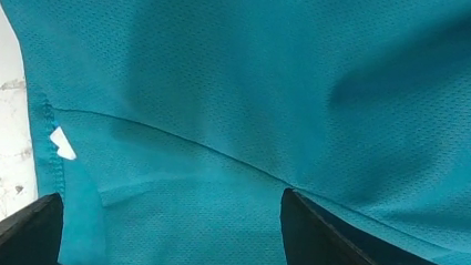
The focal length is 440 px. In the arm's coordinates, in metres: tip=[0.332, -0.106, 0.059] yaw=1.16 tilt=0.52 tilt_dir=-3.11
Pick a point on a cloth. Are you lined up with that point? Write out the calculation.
Cloth: at (226, 51)
Going straight down, the gripper lands at: (189, 164)
Error right in the picture ≈ 0.013 m
Error up in the picture ≈ 0.047 m
Picture right, in the arm's axes = (cos(yaw), sin(yaw)) = (cos(1.16), sin(1.16)) = (0.399, 0.917)
Picture up, in the arm's axes = (-sin(yaw), cos(yaw)) = (-0.917, 0.399)
Move = error right × picture right + error up × picture up = 0.013 × (0.399, 0.917) + 0.047 × (-0.917, 0.399) = (-0.038, 0.031) m
Goal = tip + move = (0.332, -0.106) + (-0.038, 0.031) = (0.294, -0.075) m
Length of the move = √((-0.038)² + 0.031²) = 0.049 m
Lined up (within 0.02 m)? 0.049 ≥ 0.02, so no
